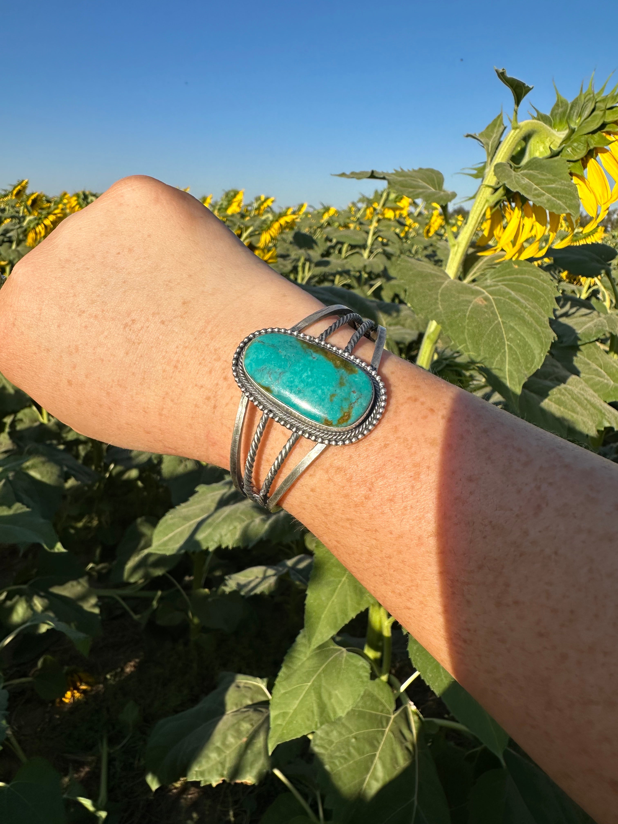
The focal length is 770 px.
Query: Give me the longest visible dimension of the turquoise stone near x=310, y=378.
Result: 0.035 metres
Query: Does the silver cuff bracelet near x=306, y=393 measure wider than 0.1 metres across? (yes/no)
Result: No
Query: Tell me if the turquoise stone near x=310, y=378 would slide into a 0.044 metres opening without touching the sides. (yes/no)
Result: Yes
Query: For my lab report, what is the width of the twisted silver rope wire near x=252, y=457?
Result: 0.002 metres
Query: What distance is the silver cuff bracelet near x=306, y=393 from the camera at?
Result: 0.202 metres
